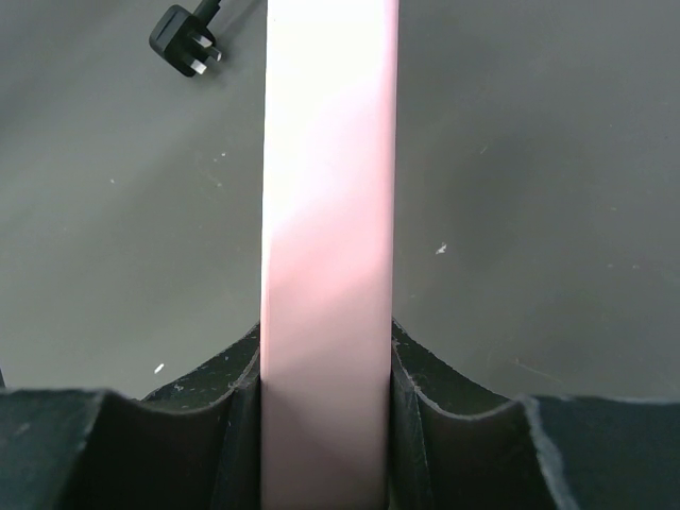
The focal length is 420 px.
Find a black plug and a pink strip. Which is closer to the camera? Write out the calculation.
Black plug: at (183, 39), depth ≈ 27.1 cm
Pink strip: at (332, 48), depth ≈ 8.4 cm
Depths: 8.4 < 27.1
Answer: pink strip
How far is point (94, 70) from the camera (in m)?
0.330
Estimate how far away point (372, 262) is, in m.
0.085
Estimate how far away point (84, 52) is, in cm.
33.8
